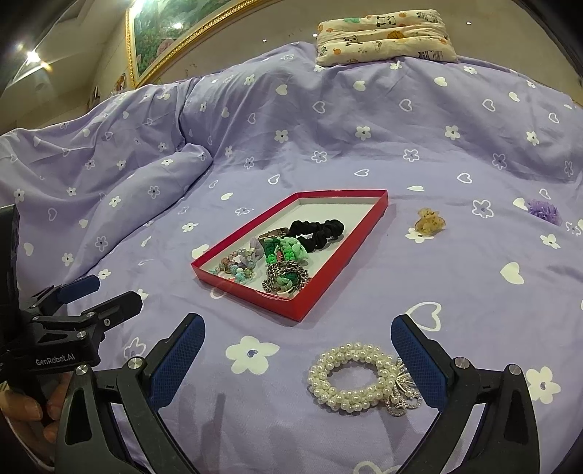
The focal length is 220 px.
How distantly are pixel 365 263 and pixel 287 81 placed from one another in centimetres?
60.1

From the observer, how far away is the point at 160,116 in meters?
0.743

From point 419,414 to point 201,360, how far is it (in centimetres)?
17.7

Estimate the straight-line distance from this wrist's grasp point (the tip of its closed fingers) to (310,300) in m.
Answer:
0.086

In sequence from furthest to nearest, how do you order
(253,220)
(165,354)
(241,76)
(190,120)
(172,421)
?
(190,120) → (241,76) → (253,220) → (172,421) → (165,354)

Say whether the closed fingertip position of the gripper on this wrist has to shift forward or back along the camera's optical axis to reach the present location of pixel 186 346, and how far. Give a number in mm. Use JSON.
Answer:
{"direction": "back", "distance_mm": 42}

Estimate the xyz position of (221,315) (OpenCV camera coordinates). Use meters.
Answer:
(-0.082, 0.071, 0.230)

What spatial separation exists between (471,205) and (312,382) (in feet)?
1.216

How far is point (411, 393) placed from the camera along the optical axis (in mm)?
113

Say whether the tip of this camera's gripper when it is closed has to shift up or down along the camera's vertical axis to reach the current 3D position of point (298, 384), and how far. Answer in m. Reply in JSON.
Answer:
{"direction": "down", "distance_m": 0.060}

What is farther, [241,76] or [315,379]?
[241,76]

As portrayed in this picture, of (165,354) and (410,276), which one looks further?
(410,276)

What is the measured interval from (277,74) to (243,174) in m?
0.348

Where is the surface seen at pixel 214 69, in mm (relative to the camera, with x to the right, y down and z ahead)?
(-413, -911, 795)

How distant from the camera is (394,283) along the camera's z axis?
221mm

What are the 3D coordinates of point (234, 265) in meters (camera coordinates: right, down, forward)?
(-0.089, 0.022, 0.314)

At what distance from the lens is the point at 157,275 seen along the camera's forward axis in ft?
1.140

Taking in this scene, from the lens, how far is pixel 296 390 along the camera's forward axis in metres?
0.138

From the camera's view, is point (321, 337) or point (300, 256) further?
point (300, 256)

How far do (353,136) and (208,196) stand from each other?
1.509ft

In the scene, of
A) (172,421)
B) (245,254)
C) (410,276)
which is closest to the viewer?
(172,421)

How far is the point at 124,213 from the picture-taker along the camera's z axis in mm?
539

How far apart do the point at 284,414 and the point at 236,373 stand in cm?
5.2

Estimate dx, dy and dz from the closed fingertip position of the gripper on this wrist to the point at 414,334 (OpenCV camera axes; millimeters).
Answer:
(52, 1, -43)

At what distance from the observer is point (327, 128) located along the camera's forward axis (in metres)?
0.548

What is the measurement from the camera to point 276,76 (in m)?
0.539

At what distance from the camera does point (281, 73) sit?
0.533 m
